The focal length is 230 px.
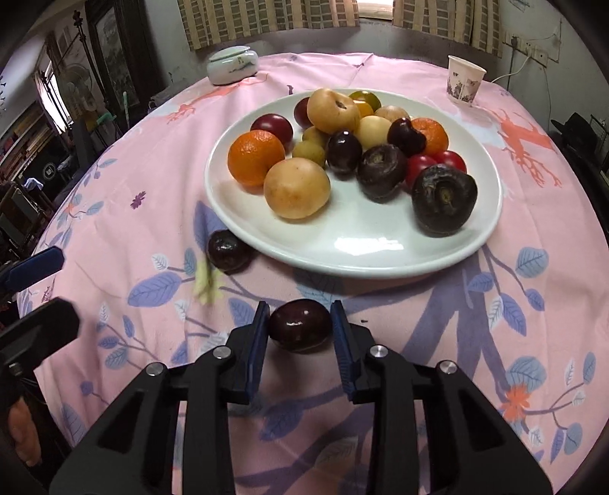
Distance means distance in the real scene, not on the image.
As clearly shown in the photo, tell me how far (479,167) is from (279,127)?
18.6 centimetres

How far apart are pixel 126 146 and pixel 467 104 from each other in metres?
0.633

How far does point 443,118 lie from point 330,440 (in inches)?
11.70

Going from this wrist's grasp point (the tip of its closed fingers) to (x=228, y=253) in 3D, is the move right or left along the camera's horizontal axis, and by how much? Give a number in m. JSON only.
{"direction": "left", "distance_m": 0.047}

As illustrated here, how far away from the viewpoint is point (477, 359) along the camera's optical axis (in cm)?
10.0

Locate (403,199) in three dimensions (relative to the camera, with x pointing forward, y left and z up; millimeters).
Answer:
(165, -78, 38)

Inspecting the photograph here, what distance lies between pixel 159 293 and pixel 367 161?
18.5 centimetres

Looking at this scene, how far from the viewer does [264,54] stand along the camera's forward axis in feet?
2.944

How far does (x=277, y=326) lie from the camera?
4.33 inches

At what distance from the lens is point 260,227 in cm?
15.9

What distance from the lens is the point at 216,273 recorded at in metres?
0.156

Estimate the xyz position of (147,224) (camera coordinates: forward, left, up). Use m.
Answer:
(0.197, 0.154, 0.025)

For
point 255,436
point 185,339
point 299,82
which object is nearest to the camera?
point 255,436

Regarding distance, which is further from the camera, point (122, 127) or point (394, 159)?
point (122, 127)

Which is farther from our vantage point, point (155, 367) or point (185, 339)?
point (185, 339)

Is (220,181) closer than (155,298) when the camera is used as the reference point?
No

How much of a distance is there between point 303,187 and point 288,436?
0.148 m

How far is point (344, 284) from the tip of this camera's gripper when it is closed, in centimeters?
3.1

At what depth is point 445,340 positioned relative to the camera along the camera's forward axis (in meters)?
0.112

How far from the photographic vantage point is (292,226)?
16.2 cm

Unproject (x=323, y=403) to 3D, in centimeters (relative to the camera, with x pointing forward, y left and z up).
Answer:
(10.4, -1.1, -8.1)

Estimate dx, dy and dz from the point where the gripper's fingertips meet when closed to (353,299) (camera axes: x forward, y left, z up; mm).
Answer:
(6, -30, 7)

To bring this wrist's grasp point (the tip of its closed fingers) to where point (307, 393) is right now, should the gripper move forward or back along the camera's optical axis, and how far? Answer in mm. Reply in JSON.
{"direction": "back", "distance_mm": 21}

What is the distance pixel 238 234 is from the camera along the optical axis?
129mm

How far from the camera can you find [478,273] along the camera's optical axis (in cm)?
13.0

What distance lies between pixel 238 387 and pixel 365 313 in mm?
87

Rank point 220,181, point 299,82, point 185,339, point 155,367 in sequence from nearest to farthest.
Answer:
point 155,367, point 185,339, point 220,181, point 299,82
